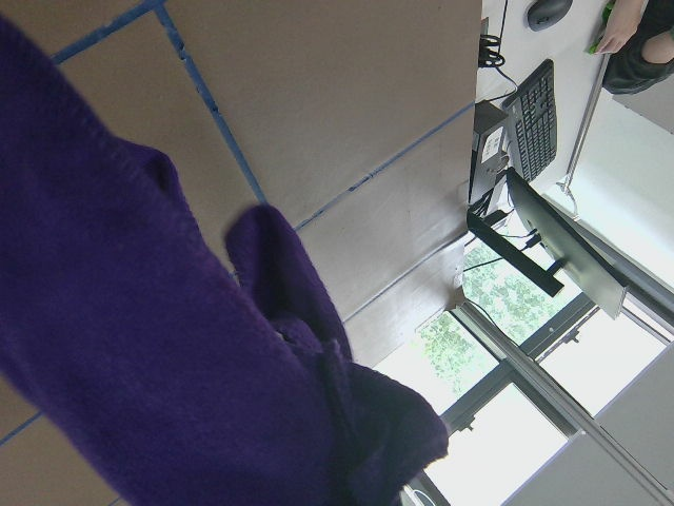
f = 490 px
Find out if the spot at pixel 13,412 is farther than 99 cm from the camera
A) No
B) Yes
A) No

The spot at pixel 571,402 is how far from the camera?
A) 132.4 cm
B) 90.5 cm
A) 132.4 cm

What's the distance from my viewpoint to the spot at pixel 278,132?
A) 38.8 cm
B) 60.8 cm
B) 60.8 cm

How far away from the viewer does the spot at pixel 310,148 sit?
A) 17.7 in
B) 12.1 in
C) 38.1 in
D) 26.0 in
D) 26.0 in

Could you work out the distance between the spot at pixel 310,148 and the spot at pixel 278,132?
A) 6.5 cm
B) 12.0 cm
A) 6.5 cm

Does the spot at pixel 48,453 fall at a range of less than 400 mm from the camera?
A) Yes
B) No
B) No

